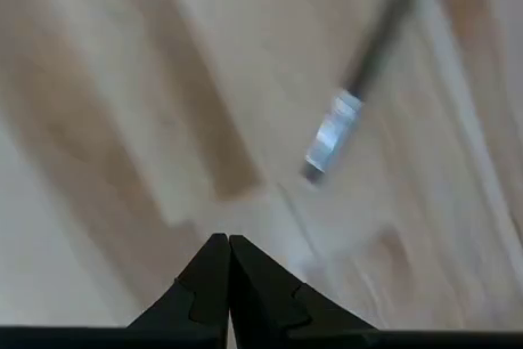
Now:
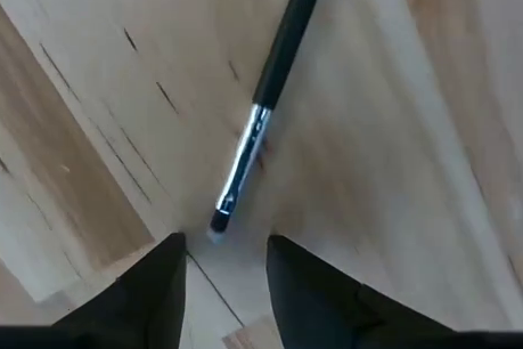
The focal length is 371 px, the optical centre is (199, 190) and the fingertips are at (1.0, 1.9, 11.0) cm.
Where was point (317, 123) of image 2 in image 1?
[386, 112]
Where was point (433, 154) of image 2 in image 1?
[463, 138]
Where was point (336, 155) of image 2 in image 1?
[398, 133]
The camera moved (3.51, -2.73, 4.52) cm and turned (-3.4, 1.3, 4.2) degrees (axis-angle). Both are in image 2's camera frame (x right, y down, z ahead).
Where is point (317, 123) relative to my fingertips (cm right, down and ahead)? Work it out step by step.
In image 1: (386, 112)
Lens distortion: small
Without the rotation = (386, 112) rotated by (3.4, -1.3, -4.2) degrees = (371, 76)
Disparity in x = 371 - 317 = 54 px
Pixels from centre = 371 - 199 = 172 px
Depth = (focal length * move right - pixels from centre * move ahead) / disparity = (371 * 3.51 - 172 * 4.52) / 54 = (1302.21 - 777.44) / 54 = 524.77 / 54 = 9.7 cm
Right of the camera = (x - centre x) * depth / focal length = (317 - 199) * 9.7 / 371 = 3.1 cm
Down from the camera = (y - centre y) * depth / focal length = (123 - 190) * 9.7 / 371 = -1.8 cm
Offset = (right, down, depth) - fingertips = (3.1, -1.8, 9.7) - (1.0, 1.9, 11.0) = (2.1, -3.7, -1.3) cm
Would the fingertips close on that exact spot? no
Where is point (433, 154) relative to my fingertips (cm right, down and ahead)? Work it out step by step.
In image 1: (463, 138)
Lens distortion: small
Without the rotation = (463, 138) rotated by (3.4, -1.3, -4.2) degrees = (448, 97)
Disparity in y = 97 - 154 = -57 px
Pixels from centre = 97 - 190 = -93 px
Depth = (focal length * move down - pixels from centre * move ahead) / disparity = (371 * (-2.73) - (-93) * 4.52) / (-57) = (-1012.83 - (-420.36)) / (-57) = -592.47 / (-57) = 10.4 cm
Right of the camera = (x - centre x) * depth / focal length = (433 - 199) * 10.4 / 371 = 6.6 cm
Down from the camera = (y - centre y) * depth / focal length = (154 - 190) * 10.4 / 371 = -1.0 cm
Offset = (right, down, depth) - fingertips = (6.6, -1.0, 10.4) - (1.0, 1.9, 11.0) = (5.6, -2.9, -0.6) cm
Would the fingertips close on that exact spot? no
